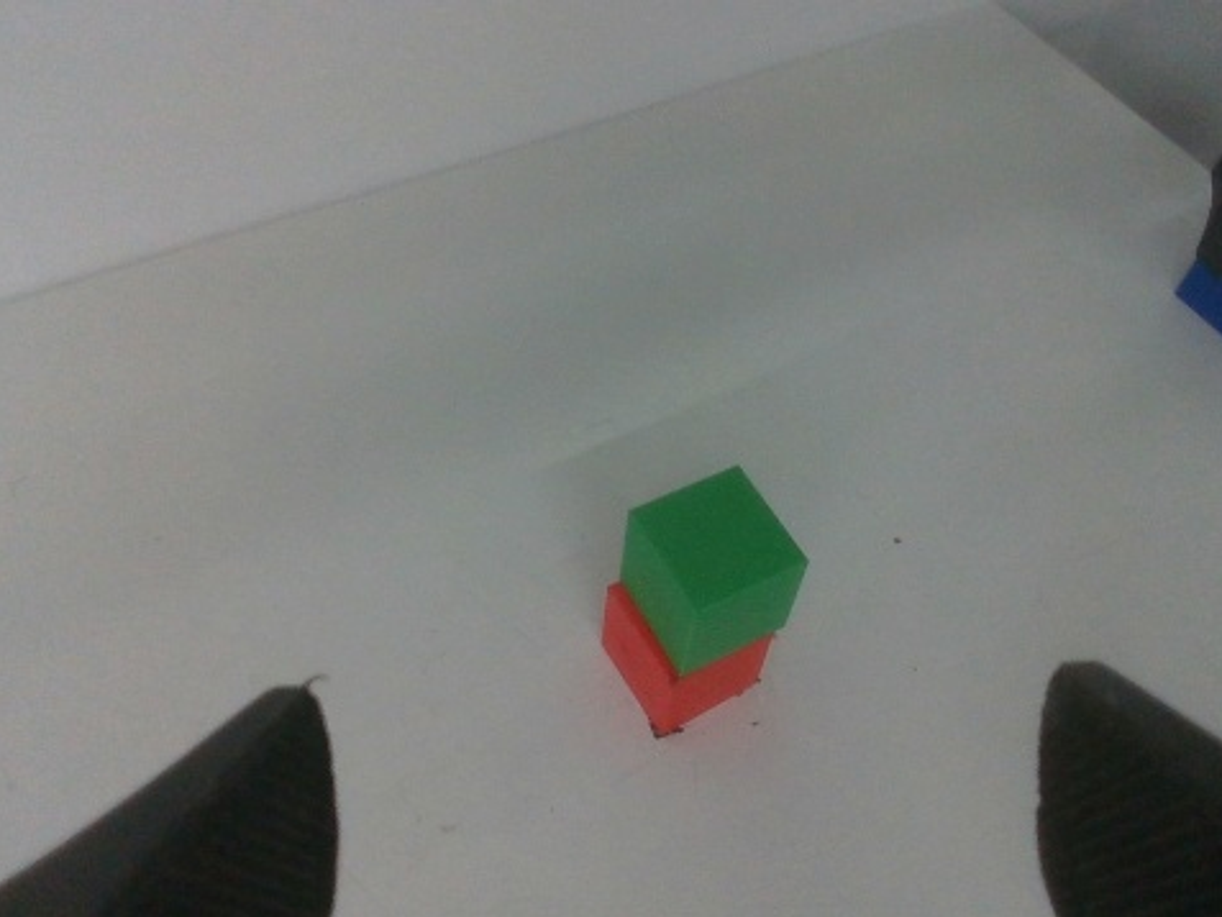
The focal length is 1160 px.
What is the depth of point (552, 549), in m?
0.550
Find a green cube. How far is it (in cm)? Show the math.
Position in the image: (716, 562)
Opposite edges: (674, 492), (749, 641)
Size in pixels = sqrt((749 - 674)^2 + (641 - 492)^2) = 167 px
Actual size: about 6.6 cm
Distance = focal length * actual size / size in pixels = 1160 * 6.6 / 167 = 45.8 cm
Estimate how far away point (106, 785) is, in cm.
46.1
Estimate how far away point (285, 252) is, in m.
0.657
